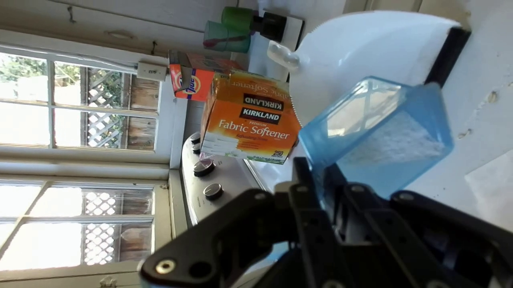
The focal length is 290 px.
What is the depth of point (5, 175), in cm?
130.3
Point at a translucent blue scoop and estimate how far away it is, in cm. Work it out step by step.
Position in the image: (395, 164)
Edge pixels: (308, 160), (446, 114)
Apparent size = √((446 − 308)² + (160 − 114)²) = 145 px
True size ≈ 7.3 cm
Depth = focal length × true size ÷ apparent size = 290 × 7.3 ÷ 145 = 14.6 cm
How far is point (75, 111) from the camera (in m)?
1.488
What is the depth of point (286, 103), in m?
0.554
